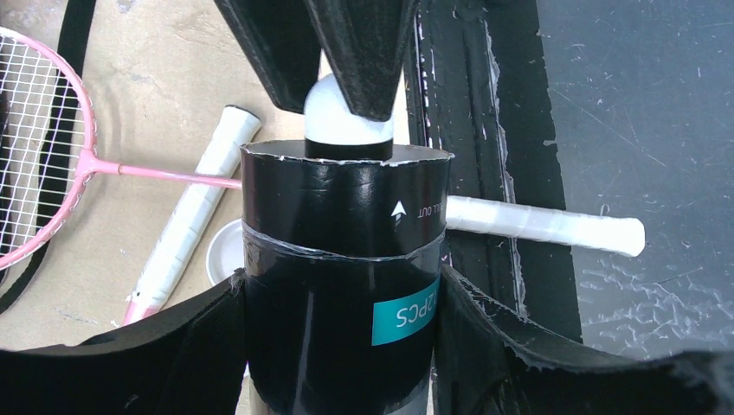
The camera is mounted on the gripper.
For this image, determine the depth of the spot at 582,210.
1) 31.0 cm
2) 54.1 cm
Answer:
1)
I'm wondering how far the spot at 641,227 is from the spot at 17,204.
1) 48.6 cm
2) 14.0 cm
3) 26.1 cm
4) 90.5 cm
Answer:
1)
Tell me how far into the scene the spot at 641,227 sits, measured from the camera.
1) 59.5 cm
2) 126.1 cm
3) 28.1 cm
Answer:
3)
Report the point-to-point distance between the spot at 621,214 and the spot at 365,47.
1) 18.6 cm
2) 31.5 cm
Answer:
2)
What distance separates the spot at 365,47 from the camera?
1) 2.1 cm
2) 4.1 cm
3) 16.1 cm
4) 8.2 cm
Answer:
4)
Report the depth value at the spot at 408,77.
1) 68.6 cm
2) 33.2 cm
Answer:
2)
